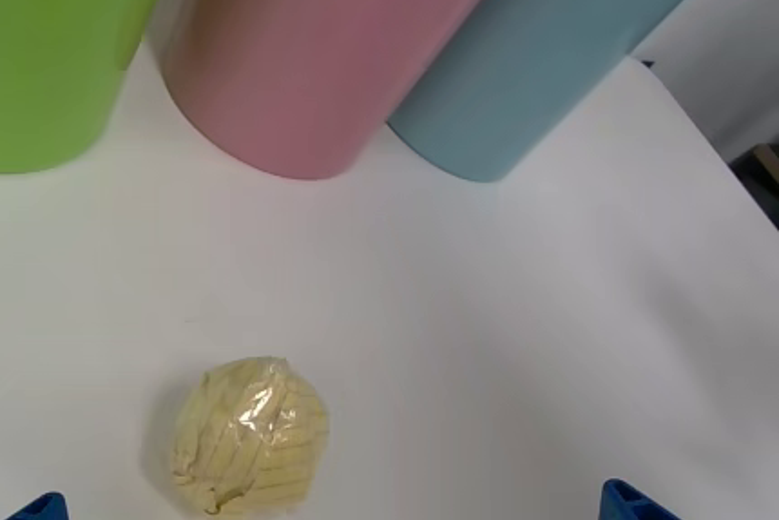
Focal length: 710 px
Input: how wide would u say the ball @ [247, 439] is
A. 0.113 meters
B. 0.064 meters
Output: B
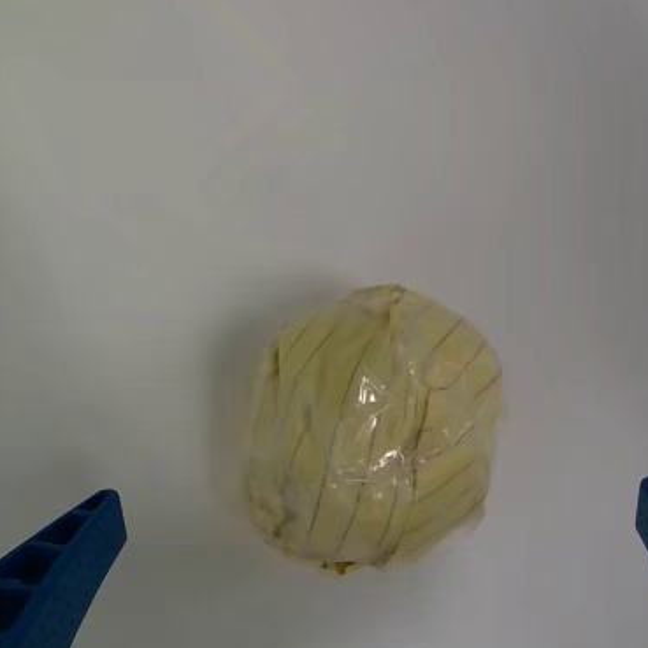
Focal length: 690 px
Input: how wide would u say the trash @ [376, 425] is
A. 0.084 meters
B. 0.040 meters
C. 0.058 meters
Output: C
